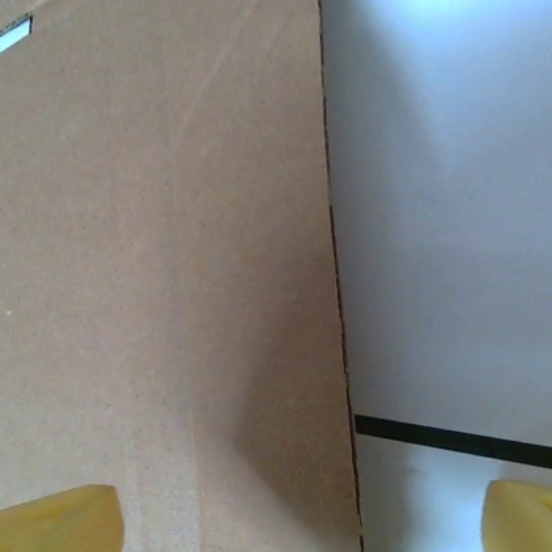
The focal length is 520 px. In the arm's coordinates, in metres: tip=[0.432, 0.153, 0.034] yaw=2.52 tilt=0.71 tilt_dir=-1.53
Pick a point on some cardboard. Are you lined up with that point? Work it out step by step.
Cardboard: at (105, 284)
Going straight down, the gripper lands at: (343, 486)
Offset right in the image: about -0.072 m
Offset up in the image: about 0.048 m
Image right, in the arm's axes = (cos(yaw), sin(yaw)) = (cos(2.52), sin(2.52)) = (-0.813, 0.582)
Image up, in the arm's axes = (-sin(yaw), cos(yaw)) = (-0.582, -0.813)
Move = offset right * image right + offset up * image up = -0.072 * (-0.813, 0.582) + 0.048 * (-0.582, -0.813) = (0.031, -0.081) m
Goal = tip + move = (0.432, 0.153) + (0.031, -0.081) = (0.463, 0.072) m
Length of the move = sqrt(0.031^2 + (-0.081)^2) = 0.087 m
Lined up (within 0.02 m)? 0.087 >= 0.02, so no
